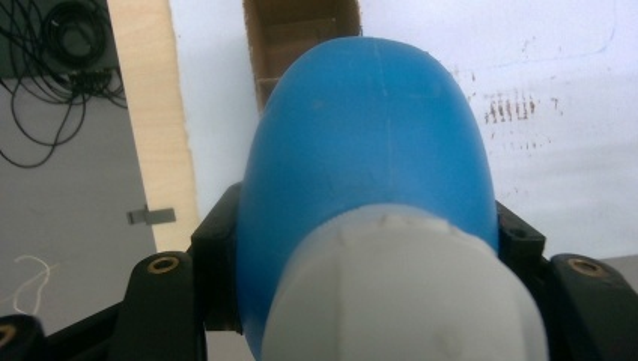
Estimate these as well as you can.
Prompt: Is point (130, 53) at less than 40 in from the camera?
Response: Yes

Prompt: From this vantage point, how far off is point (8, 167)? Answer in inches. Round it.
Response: About 44 in from the camera.

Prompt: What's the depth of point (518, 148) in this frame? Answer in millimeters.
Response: Depth: 469 mm.

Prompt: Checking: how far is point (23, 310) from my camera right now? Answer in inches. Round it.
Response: The camera is 46 in from point (23, 310).

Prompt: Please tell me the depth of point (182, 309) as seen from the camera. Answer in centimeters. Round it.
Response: Close to 7 cm.

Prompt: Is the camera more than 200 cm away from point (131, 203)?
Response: No

